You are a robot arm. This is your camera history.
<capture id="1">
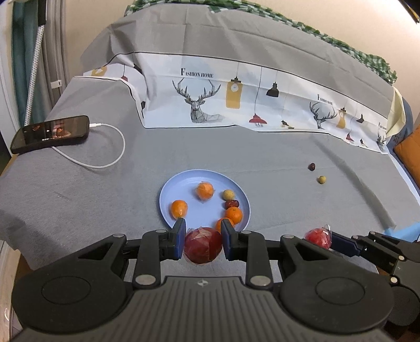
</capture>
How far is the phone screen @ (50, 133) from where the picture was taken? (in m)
Around 0.255 m
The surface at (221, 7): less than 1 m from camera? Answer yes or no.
Yes
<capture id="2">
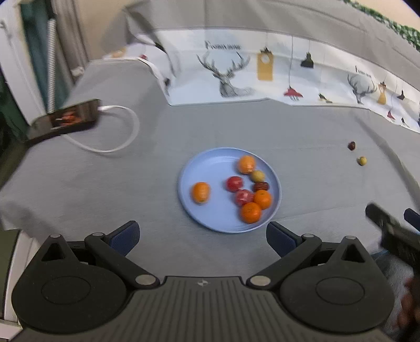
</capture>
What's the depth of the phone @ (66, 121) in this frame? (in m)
Around 0.262 m
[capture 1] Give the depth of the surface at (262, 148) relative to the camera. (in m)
Around 0.622 m
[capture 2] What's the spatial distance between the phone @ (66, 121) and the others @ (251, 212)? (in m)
Around 0.358 m
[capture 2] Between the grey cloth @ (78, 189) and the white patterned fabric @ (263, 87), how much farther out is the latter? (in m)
Around 0.388 m
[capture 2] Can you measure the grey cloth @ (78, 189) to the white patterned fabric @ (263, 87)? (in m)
Around 0.635 m
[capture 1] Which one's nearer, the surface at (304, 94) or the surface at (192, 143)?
The surface at (192, 143)
